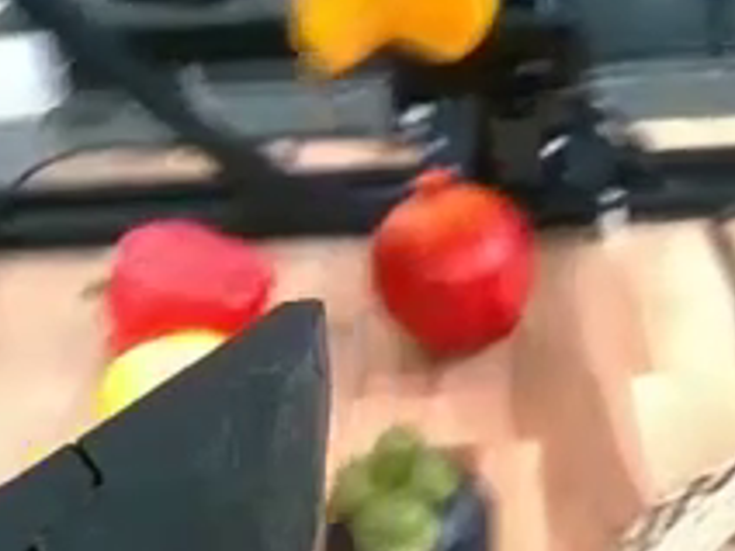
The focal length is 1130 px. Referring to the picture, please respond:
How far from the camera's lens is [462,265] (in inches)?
20.34

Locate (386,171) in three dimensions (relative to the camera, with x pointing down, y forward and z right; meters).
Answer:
(-0.070, 0.746, 0.014)

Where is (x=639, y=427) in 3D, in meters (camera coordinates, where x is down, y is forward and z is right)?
(0.066, 0.488, 0.119)

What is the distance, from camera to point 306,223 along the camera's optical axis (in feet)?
2.318

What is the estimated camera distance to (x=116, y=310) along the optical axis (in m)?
0.548

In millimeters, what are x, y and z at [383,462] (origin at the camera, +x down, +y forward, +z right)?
(62, 386, 6)

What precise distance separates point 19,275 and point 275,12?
0.422m

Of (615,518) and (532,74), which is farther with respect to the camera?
(532,74)

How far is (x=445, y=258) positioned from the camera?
1.696 feet

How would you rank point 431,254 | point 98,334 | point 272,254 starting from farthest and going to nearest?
point 272,254 > point 98,334 > point 431,254

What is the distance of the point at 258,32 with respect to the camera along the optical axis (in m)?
1.026

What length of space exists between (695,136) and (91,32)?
1.336 feet

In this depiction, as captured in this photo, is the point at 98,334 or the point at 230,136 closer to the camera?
the point at 98,334

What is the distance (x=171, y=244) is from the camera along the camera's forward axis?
569 millimetres

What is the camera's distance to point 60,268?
70.2 cm

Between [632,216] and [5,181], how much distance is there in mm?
425

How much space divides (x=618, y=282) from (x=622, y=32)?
310.7cm

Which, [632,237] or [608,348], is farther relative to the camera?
[632,237]

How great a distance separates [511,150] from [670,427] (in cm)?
22.8

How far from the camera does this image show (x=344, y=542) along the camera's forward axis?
382mm

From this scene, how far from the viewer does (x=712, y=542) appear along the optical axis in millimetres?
414

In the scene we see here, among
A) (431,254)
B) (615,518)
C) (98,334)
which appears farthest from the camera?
(98,334)
